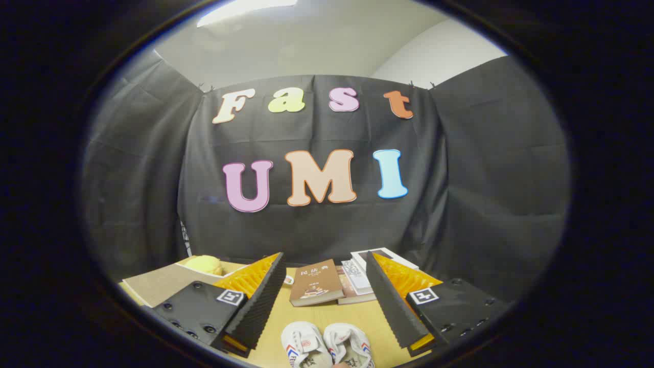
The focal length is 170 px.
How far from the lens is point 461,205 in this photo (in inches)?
29.09

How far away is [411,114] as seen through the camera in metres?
0.916

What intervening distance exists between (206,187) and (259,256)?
0.558 m

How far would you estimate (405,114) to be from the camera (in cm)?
91.4

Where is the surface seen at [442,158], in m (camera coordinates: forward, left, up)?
(0.849, -0.685, 0.221)

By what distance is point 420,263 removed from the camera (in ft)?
2.736

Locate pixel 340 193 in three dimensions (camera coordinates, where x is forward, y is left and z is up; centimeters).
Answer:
(88.4, -5.3, -2.0)

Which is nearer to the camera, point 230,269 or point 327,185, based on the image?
point 230,269

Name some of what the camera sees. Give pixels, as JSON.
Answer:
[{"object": "wooden tabletop", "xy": [368, 322]}]

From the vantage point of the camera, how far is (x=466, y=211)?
699 millimetres

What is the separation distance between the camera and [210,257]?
1.771 ft

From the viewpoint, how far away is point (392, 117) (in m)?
0.923

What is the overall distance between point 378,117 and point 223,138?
97.3 centimetres

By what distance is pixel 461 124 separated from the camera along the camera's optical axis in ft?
2.280

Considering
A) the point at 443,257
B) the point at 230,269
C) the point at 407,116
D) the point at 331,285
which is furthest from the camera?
the point at 407,116

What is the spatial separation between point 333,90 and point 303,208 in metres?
0.878

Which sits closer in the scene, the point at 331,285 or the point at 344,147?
the point at 331,285

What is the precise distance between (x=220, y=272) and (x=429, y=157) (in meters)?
1.237
